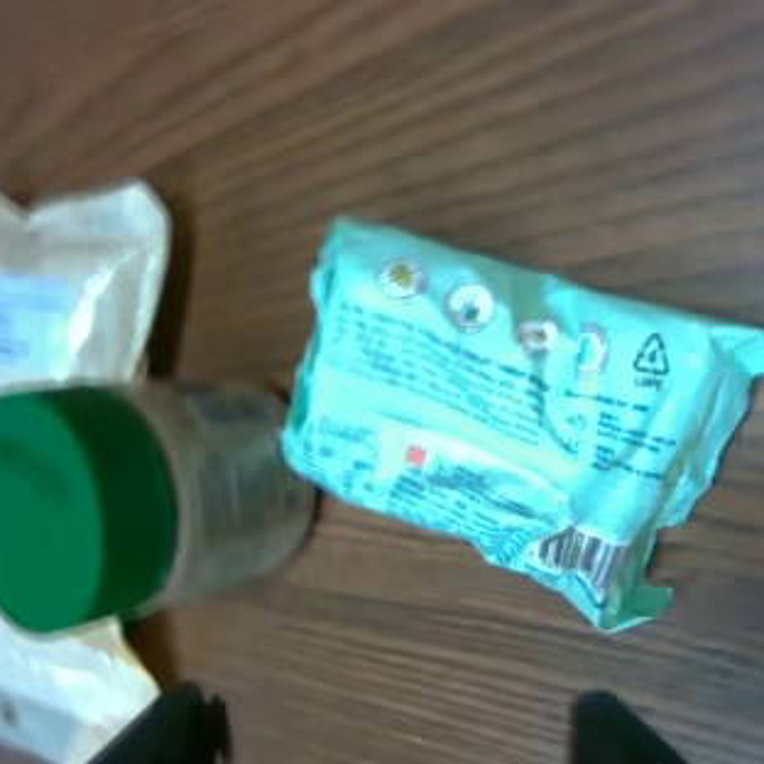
To set a cup at the far right of the pair in the image, next to which object should it go, the green-lidded jar or the teal packet @ 522,402?
A. the teal packet B. the green-lidded jar
A
Suppose each object is pasted where the other one was. Is the teal packet @ 522,402 now to the right or left of the green-lidded jar?
A. right B. left
B
